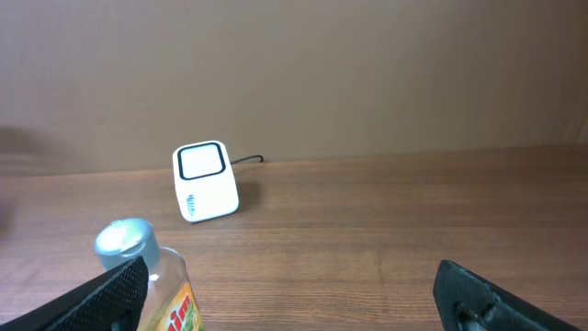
- Bucketing x into two bins where bin 0 is the left half, which does the yellow bottle seen at [125, 240] fall in, column 1 or column 0?
= column 0
- In the camera image, with column numbers increasing leftward, does the white scanner have a larger or smaller column number than the gripper?
= larger
